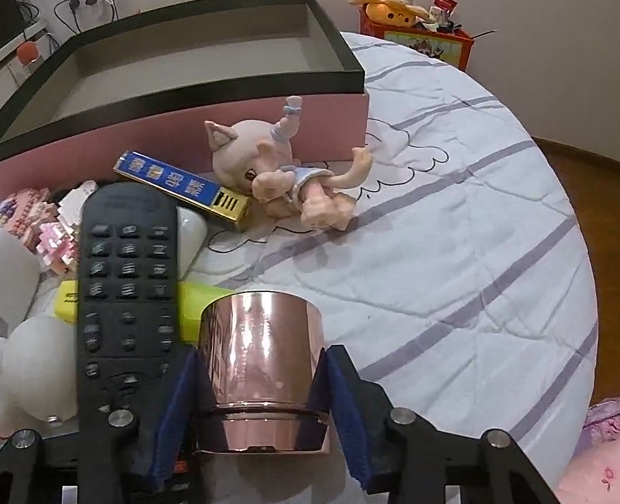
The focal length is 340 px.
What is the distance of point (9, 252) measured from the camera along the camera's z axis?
0.408 feet

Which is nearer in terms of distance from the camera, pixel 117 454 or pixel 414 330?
pixel 117 454

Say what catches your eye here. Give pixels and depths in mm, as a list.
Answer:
- remote [128,288]: 119 mm
- pink box [178,134]: 171 mm
- copper cup [263,377]: 91 mm

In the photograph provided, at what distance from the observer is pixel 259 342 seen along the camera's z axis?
9.7cm

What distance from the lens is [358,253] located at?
160mm

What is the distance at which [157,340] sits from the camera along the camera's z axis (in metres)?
0.11

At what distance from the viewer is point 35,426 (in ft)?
0.32

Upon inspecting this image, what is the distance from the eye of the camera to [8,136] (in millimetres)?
188

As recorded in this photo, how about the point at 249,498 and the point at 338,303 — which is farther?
the point at 338,303

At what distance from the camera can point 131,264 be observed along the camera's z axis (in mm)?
123

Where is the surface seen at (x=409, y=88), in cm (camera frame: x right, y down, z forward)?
(8.7, -13.5, 25.3)

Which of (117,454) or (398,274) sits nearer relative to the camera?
(117,454)

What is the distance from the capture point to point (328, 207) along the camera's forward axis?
144mm

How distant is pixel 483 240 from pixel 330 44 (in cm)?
17.1

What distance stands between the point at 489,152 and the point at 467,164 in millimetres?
29

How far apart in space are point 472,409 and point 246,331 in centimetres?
9.7

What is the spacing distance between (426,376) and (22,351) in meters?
0.16

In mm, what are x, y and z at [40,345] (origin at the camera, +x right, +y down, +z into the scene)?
(-101, 35, 95)
